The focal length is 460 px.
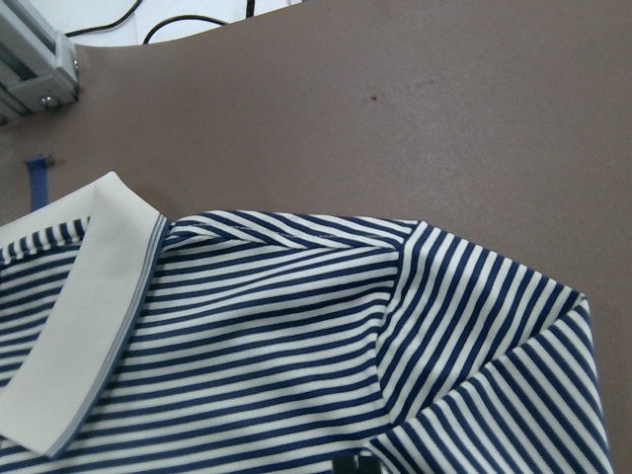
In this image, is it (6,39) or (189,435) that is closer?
(189,435)

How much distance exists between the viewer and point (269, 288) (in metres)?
0.198

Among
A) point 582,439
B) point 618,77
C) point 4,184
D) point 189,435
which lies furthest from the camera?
point 4,184

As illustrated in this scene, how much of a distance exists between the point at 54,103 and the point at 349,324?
20.9cm

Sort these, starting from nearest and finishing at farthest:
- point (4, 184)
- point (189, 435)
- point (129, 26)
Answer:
point (189, 435), point (4, 184), point (129, 26)

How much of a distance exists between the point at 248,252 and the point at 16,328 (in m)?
0.122

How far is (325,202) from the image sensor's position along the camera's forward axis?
0.723 feet

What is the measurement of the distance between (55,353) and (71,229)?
6.0cm

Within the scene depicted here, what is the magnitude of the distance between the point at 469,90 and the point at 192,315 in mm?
173

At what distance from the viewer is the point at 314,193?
0.223 metres

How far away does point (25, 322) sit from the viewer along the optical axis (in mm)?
224

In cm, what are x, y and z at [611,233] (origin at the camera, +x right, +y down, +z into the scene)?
(12.6, -0.1, 19.4)

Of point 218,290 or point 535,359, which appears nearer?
point 535,359

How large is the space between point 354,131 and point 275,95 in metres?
0.050

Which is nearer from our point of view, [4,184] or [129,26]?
[4,184]

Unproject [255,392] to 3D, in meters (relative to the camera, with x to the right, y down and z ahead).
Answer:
(-0.026, 0.066, 0.193)

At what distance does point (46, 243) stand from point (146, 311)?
0.064 m

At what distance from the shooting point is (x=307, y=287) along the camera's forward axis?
19.5cm

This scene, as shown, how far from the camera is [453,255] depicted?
189 millimetres

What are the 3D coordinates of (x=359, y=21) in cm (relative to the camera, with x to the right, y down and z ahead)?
(2.4, -12.0, 25.5)

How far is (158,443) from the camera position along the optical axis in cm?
19.2

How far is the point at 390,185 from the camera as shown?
0.716 ft

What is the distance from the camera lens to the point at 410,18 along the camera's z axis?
0.821ft
